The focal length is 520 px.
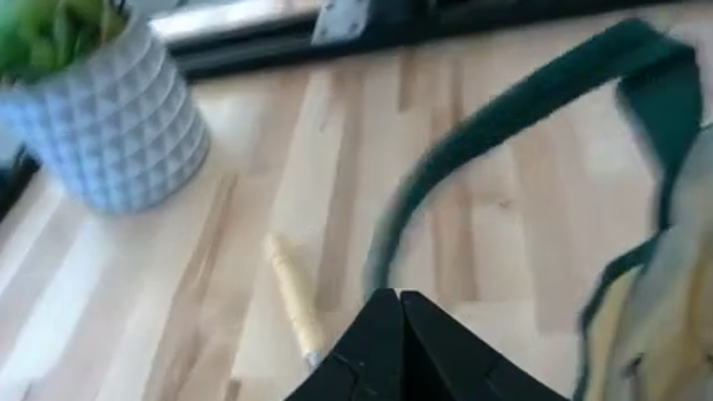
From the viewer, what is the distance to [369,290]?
0.322 metres

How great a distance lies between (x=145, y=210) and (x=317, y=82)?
195 mm

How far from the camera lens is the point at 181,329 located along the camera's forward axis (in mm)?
337

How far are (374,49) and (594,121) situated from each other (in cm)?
22.2

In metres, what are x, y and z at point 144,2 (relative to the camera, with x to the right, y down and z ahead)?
(-1.318, -1.223, 3.251)

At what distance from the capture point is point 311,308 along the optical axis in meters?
0.311

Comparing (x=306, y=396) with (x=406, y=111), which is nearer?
(x=306, y=396)

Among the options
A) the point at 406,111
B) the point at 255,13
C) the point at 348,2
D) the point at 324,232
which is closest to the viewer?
the point at 324,232

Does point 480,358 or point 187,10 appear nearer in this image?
point 480,358

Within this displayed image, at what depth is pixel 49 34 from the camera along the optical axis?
13.97 inches

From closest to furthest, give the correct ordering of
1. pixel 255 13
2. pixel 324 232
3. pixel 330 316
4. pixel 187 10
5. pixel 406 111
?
pixel 330 316 < pixel 324 232 < pixel 406 111 < pixel 255 13 < pixel 187 10

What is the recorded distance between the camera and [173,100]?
1.366 feet

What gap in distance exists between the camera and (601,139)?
0.361 m

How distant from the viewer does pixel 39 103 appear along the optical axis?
35.6cm

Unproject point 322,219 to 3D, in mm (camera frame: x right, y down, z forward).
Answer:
(-24, 14, 374)

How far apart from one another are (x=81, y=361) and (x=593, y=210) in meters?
0.346

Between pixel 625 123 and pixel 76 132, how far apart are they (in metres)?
0.390

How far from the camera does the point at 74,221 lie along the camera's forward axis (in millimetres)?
446

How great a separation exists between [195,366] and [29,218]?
0.864 ft

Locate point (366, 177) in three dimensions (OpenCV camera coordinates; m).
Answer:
(0.007, -0.016, 0.392)

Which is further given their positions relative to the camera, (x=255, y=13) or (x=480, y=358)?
(x=255, y=13)

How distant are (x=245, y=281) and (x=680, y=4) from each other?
421 millimetres

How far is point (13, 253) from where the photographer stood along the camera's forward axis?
0.437 meters
